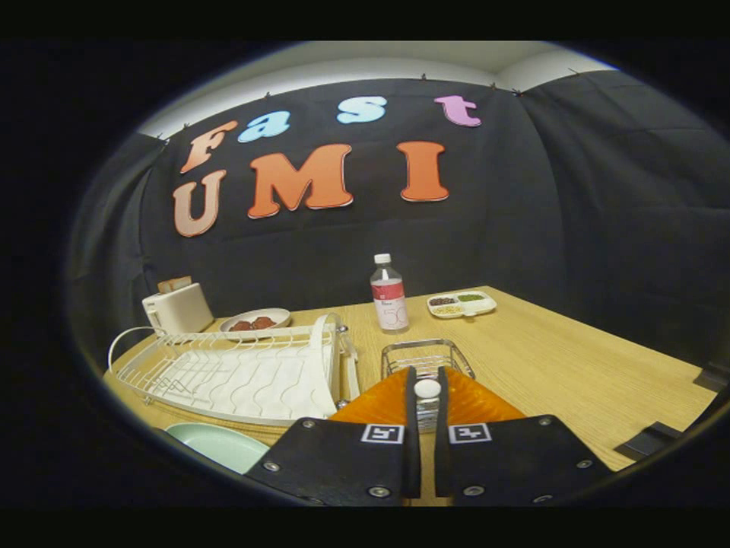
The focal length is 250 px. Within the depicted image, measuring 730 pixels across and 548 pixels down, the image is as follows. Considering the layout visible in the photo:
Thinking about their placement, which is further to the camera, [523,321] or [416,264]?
[416,264]

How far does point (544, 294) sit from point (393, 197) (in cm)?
68.7

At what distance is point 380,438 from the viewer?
61 millimetres

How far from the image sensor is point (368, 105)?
2.164ft

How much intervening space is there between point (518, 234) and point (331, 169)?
0.659 metres

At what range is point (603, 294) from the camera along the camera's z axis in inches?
21.41

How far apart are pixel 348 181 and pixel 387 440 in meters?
0.743

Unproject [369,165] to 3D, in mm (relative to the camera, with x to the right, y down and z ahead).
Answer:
(0, -376, 693)

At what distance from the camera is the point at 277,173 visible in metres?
0.688

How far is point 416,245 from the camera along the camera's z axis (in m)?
0.739

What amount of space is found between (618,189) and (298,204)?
1.000 metres

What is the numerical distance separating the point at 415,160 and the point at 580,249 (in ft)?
2.199

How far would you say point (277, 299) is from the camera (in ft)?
2.475

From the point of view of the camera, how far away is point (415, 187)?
2.334 feet

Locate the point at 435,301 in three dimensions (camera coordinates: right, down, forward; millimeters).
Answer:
(178, 79, 615)

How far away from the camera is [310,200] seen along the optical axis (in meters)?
0.706

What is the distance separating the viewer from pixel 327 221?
71.9cm

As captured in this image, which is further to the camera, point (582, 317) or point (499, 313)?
point (582, 317)

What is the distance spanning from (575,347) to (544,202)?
26.52 inches

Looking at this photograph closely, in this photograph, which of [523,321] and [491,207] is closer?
[523,321]

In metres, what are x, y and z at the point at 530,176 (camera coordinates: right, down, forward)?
(0.548, -0.402, 0.661)
